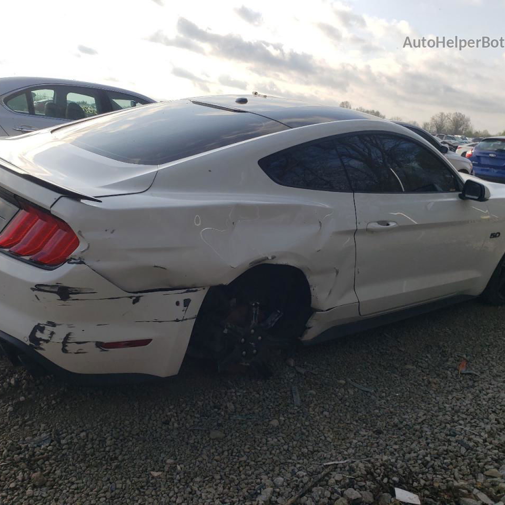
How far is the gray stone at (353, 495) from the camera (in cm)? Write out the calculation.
Edge pixels: (343, 495), (361, 495)
Actual size ≈ 8.1 cm
Size in the image = 361 − 343 = 18 px
Focal length ≈ 540 px
Depth = focal length × actual size ÷ size in the image = 540 × 8.1 ÷ 18 = 243.0 cm
